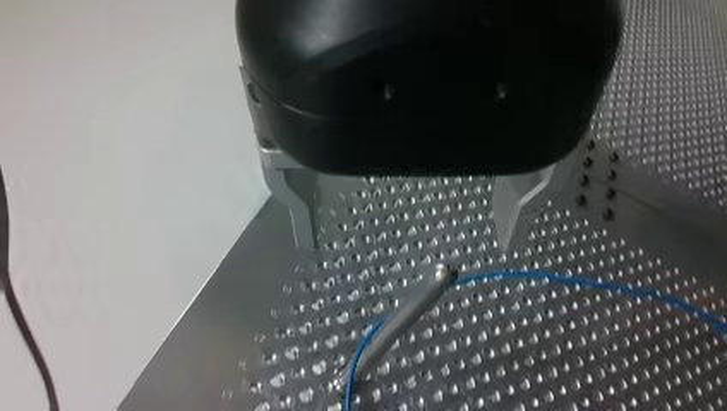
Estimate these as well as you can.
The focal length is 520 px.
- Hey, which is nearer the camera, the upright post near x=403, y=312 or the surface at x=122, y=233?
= upright post near x=403, y=312
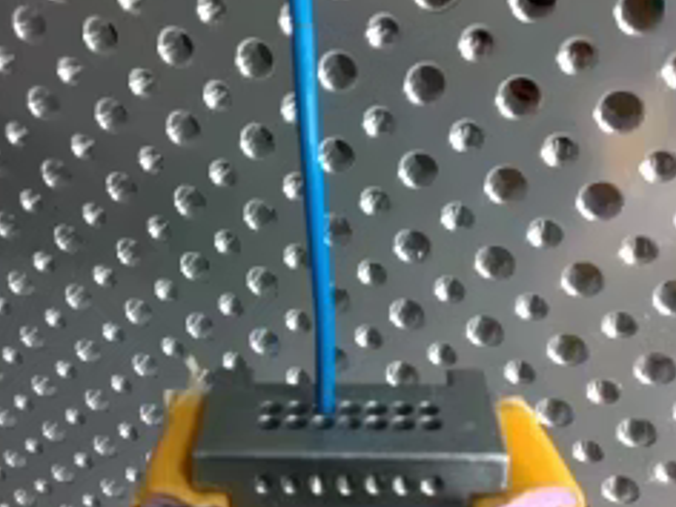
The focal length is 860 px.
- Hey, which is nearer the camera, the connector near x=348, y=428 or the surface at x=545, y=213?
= connector near x=348, y=428
